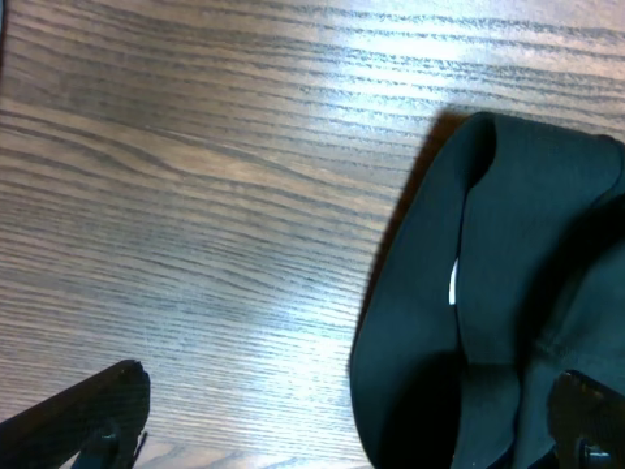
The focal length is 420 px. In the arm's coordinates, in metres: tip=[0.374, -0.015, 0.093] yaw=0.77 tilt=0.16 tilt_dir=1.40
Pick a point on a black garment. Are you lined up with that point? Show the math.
Black garment: pixel (612, 278)
Where the gripper would land: (320, 231)
Offset right in the image ≈ 0.133 m
Offset up in the image ≈ -0.020 m
Image right, in the arm's axes = (cos(yaw), sin(yaw)) = (cos(0.77), sin(0.77)) = (0.718, 0.696)
Image up, in the arm's axes = (-sin(yaw), cos(yaw)) = (-0.696, 0.718)
Move = offset right × image right + offset up × image up = 0.133 × (0.718, 0.696) + (-0.020) × (-0.696, 0.718) = (0.109, 0.078) m
Goal = tip + move = (0.374, -0.015) + (0.109, 0.078) = (0.483, 0.063) m
Distance to move = √(0.109² + 0.078²) = 0.134 m
Lined up (within 0.02 m)? 0.134 ≥ 0.02, so no
